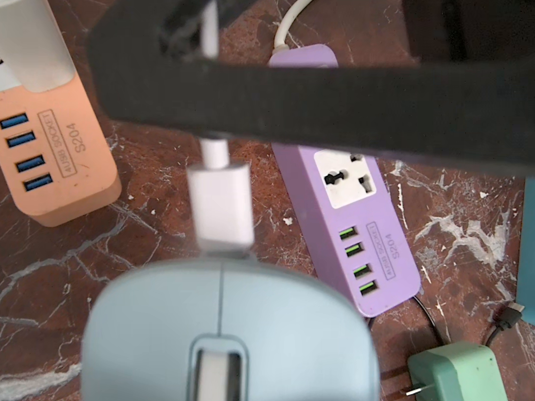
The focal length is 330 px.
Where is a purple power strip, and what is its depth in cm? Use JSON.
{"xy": [367, 220], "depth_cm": 20.0}
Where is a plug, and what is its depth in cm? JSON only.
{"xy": [456, 388], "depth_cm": 19.9}
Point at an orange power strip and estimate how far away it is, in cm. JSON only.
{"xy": [48, 142], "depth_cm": 16.4}
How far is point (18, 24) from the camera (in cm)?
12.3
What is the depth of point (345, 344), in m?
0.060
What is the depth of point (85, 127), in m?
0.170
